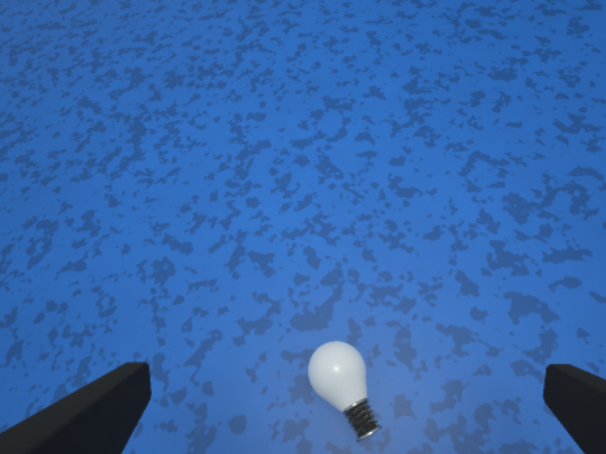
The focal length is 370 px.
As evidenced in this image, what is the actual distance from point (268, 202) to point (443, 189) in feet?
0.33

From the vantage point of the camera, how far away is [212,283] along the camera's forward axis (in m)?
0.20

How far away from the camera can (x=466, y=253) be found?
18.6cm

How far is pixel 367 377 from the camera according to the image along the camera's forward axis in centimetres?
16.1

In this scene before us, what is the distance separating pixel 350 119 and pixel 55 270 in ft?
0.67

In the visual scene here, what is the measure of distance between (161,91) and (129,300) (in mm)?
174

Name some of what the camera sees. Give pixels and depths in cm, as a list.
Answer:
- bulb (344, 384): 14.1 cm

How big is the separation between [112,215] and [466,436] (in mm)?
223

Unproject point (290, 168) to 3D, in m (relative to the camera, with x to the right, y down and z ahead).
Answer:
(-0.008, -0.037, 0.231)

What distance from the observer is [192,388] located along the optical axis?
169mm

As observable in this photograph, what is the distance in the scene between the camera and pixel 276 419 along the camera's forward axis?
0.16m

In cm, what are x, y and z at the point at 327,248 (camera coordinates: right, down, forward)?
(1.3, 1.2, 19.8)

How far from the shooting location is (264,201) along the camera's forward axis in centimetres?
22.0

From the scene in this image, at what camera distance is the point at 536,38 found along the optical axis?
266mm

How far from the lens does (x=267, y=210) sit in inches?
8.52
